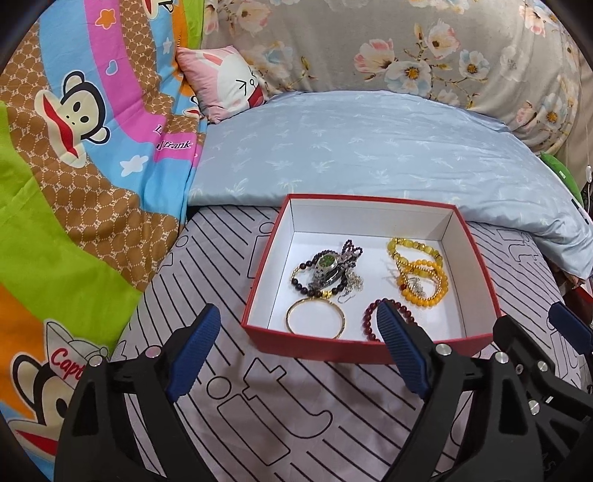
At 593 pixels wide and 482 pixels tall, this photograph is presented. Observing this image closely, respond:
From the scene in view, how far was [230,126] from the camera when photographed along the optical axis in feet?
2.084

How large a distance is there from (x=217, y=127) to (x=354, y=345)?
0.730 metres

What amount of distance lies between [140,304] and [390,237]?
0.360 m

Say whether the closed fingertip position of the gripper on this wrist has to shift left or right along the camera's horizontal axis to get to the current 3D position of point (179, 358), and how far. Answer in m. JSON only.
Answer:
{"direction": "left", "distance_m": 0.042}

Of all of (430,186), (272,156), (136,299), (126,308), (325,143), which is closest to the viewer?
(126,308)

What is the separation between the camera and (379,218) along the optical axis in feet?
0.934

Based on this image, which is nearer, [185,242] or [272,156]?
[185,242]

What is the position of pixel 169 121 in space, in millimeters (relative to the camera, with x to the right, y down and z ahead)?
(-354, -334, 499)

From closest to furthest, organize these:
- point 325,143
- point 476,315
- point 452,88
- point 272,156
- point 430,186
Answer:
1. point 476,315
2. point 430,186
3. point 272,156
4. point 325,143
5. point 452,88

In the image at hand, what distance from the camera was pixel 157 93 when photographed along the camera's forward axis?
0.469 meters

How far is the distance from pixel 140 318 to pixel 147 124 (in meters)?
0.456

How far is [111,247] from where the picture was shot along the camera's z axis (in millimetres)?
281

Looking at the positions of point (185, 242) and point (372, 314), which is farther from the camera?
point (185, 242)

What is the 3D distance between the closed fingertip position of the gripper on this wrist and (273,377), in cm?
11.3

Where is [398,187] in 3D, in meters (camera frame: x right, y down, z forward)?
(0.163, -0.085, 0.331)

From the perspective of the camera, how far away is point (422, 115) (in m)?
0.663

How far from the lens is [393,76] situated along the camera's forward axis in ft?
2.454

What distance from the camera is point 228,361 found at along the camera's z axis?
0.200 meters

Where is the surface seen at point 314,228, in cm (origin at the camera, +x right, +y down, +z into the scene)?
(2.5, -1.7, 31.8)

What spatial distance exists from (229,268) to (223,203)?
0.443 ft

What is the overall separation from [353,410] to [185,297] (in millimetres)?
228

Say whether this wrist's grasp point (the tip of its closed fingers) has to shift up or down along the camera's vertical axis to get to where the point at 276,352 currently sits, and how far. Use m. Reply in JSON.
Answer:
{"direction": "down", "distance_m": 0.070}

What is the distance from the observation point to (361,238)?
0.306m

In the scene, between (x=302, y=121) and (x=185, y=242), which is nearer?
(x=185, y=242)

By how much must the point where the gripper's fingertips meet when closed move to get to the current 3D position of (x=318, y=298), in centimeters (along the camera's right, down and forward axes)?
(2.4, 2.9, 11.4)

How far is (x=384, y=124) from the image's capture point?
57.5 centimetres

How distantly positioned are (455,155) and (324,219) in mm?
412
